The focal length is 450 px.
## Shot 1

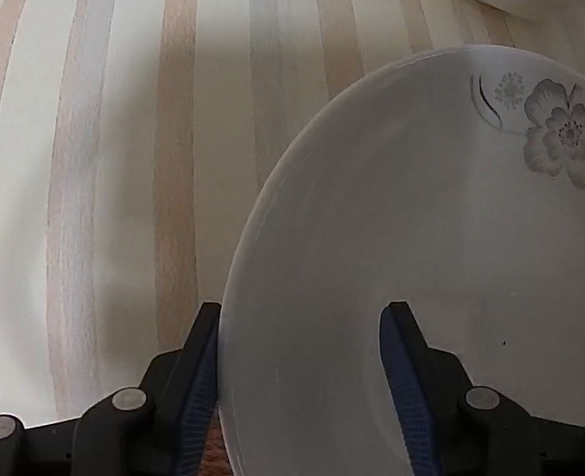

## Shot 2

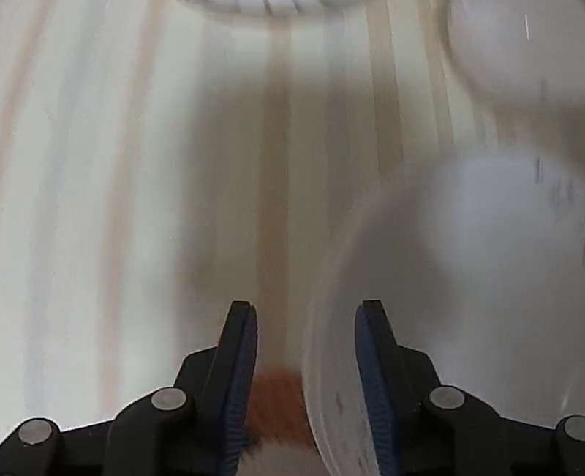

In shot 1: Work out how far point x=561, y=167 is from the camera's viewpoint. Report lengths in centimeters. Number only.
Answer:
16.9
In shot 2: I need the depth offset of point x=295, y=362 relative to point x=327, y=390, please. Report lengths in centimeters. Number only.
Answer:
6.3
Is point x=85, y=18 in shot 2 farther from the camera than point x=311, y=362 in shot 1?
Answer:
yep
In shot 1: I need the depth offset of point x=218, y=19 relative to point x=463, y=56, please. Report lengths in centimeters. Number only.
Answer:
2.4
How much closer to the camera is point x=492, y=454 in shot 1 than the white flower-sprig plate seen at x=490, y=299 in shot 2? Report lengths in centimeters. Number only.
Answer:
15.3
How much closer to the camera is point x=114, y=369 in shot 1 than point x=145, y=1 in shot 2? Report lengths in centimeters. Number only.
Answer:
11.2
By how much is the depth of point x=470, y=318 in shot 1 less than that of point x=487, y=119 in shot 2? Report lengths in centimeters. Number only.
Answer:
9.7
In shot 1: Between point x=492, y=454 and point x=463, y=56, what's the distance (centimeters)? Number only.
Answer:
12.8
